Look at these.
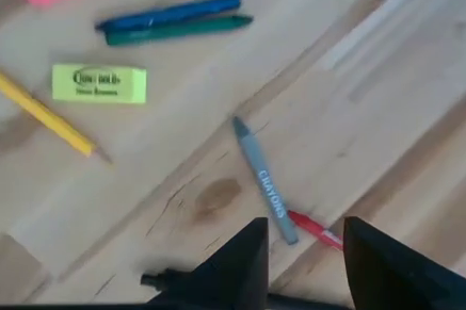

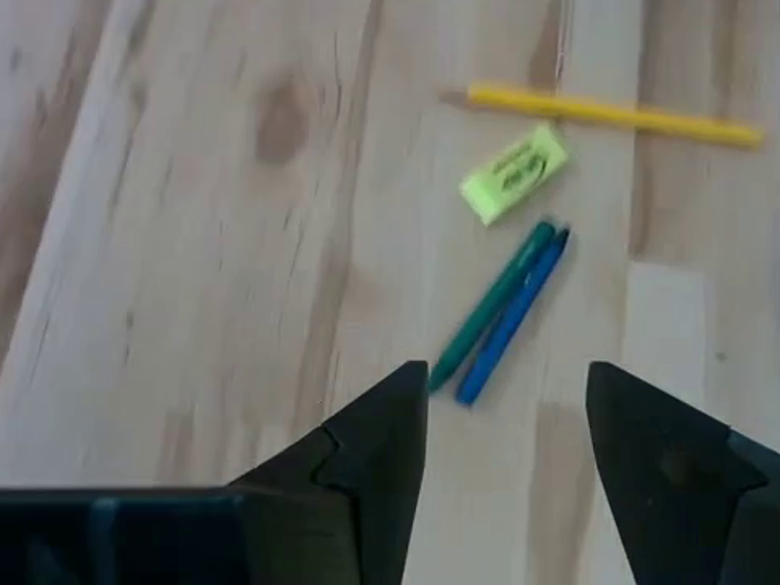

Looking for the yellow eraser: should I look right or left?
Right
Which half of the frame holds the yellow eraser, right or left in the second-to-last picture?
Left
